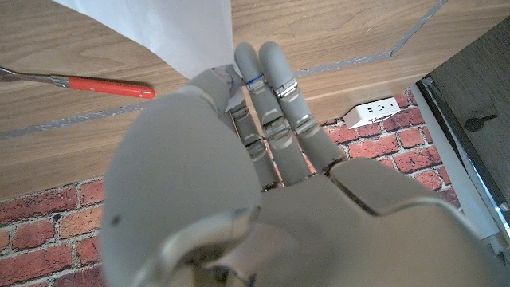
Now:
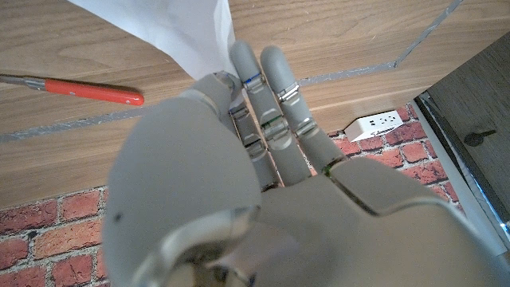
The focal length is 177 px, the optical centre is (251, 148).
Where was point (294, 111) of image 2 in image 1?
[293, 107]
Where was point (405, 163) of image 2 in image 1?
[400, 149]
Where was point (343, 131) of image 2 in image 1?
[342, 119]
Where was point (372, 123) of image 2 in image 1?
[370, 110]
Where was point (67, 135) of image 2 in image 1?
[84, 126]
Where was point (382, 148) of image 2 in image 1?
[380, 135]
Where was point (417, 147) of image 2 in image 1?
[414, 133]
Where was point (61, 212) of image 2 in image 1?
[81, 197]
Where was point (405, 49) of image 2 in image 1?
[400, 39]
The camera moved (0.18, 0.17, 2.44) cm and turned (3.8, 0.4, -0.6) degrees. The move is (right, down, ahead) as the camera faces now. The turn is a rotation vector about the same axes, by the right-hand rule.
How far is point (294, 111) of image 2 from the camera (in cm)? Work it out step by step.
Match in image 1: (293, 107)
Lens distortion: small
With the camera's turn undone = (293, 107) rotated by (-3.8, -0.4, 0.6) degrees = (292, 120)
Shift in y = 120 - 111 = 9 px, too small to triangulate
Depth ≈ 11.5 cm
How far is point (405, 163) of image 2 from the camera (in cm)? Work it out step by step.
Match in image 1: (400, 149)
Lens distortion: small
With the camera's turn undone = (400, 149) rotated by (-3.8, -0.4, 0.6) degrees = (398, 162)
Shift in x = 398 - 405 = -7 px, too small to triangulate
Depth ≈ 60.7 cm
